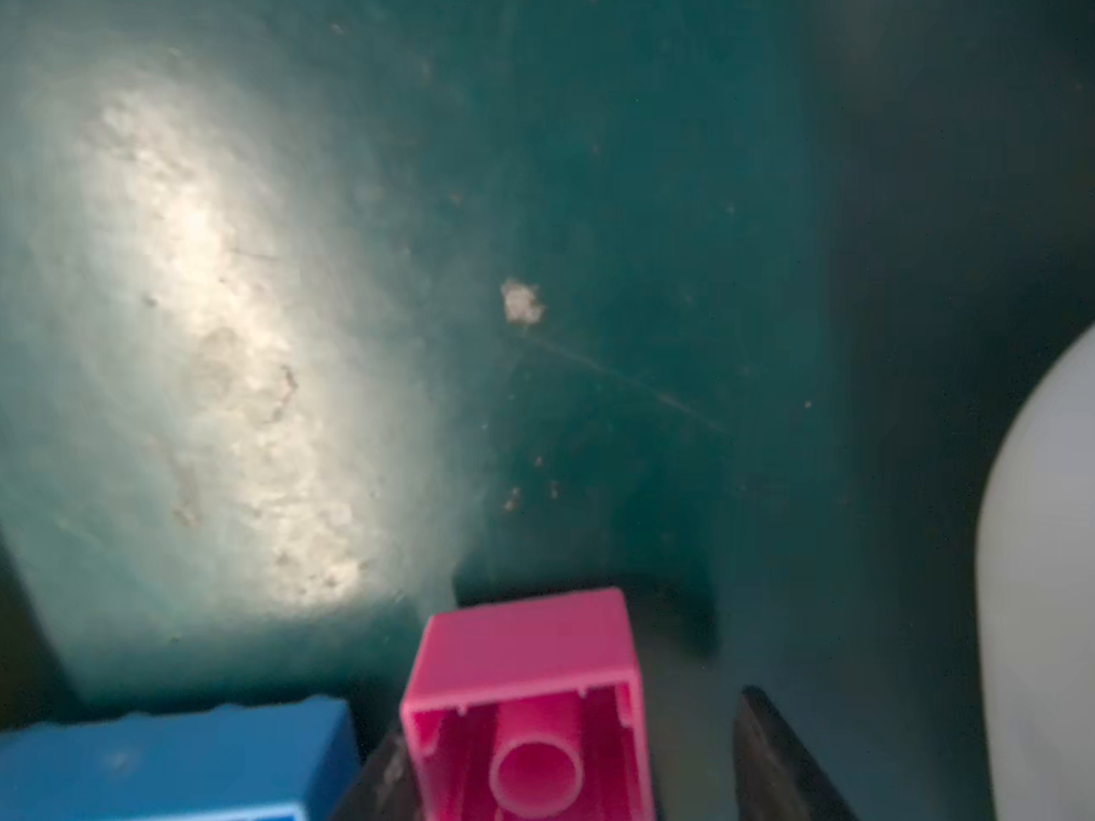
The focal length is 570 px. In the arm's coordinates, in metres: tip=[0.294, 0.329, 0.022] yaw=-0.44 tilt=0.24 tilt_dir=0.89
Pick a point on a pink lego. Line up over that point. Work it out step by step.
Pink lego: at (531, 750)
Where the gripper would land: (569, 725)
Error right in the picture ~ -0.007 m
Error up in the picture ~ 0.002 m
Picture right, in the arm's axes = (cos(yaw), sin(yaw)) = (cos(-0.44), sin(-0.44)) = (0.905, -0.426)
Picture up, in the arm's axes = (-sin(yaw), cos(yaw)) = (0.426, 0.905)
Move = error right * picture right + error up * picture up = -0.007 * (0.905, -0.426) + 0.002 * (0.426, 0.905) = (-0.005, 0.005) m
Goal = tip + move = (0.294, 0.329) + (-0.005, 0.005) = (0.289, 0.334) m
Distance to move = sqrt((-0.005)**2 + 0.005**2) = 0.007 m
Lined up before moving (within 0.02 m)? 0.007 < 0.02, so yes
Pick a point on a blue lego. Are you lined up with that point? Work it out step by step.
Blue lego: at (91, 820)
Where the gripper would land: (569, 725)
Error right in the picture ~ -0.068 m
Error up in the picture ~ -0.002 m
Picture right, in the arm's axes = (cos(yaw), sin(yaw)) = (cos(-0.44), sin(-0.44)) = (0.905, -0.426)
Picture up, in the arm's axes = (-sin(yaw), cos(yaw)) = (0.426, 0.905)
Move = error right * picture right + error up * picture up = -0.068 * (0.905, -0.426) + (-0.002) * (0.426, 0.905) = (-0.062, 0.027) m
Goal = tip + move = (0.294, 0.329) + (-0.062, 0.027) = (0.232, 0.356) m
Distance to move = sqrt((-0.062)**2 + 0.027**2) = 0.068 m
Lined up (within 0.02 m)? 0.068 >= 0.02, so no
